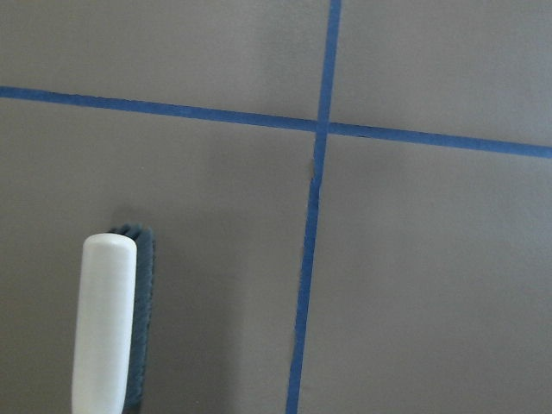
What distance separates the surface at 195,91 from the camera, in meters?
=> Roughly 0.35 m from the viewpoint.
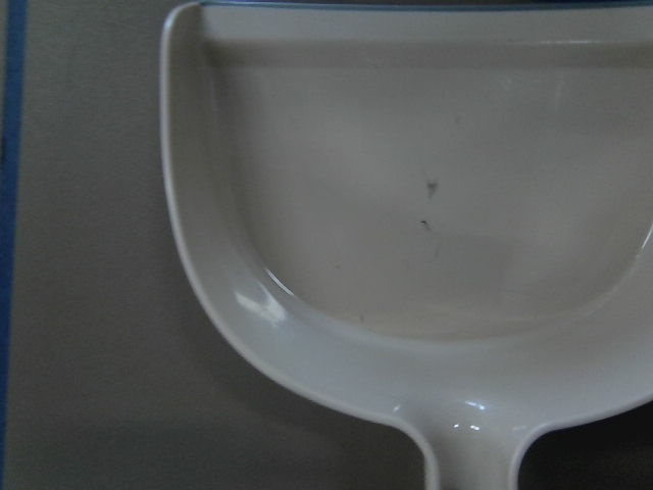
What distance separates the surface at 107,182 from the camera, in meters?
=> Roughly 0.23 m from the viewpoint.
